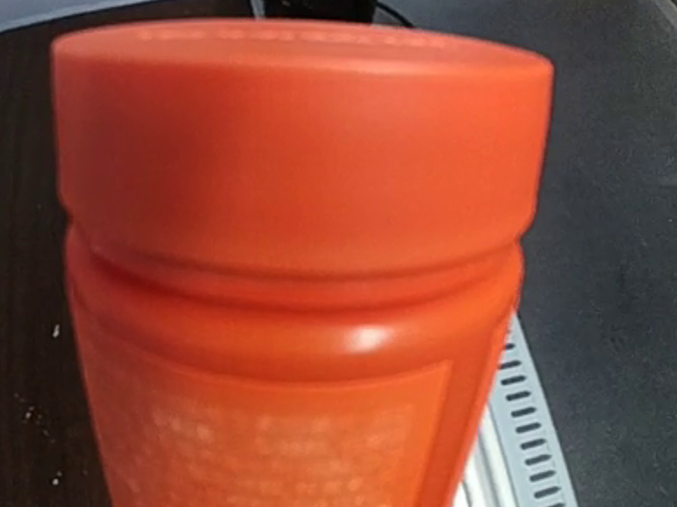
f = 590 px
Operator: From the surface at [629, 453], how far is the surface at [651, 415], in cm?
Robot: 3.5 cm
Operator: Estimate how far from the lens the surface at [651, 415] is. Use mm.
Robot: 363 mm
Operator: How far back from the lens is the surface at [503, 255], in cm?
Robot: 5.2 cm
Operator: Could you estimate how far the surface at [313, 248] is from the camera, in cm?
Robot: 4.2 cm
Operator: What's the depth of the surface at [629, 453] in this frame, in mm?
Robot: 348 mm
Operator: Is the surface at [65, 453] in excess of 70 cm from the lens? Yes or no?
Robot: no
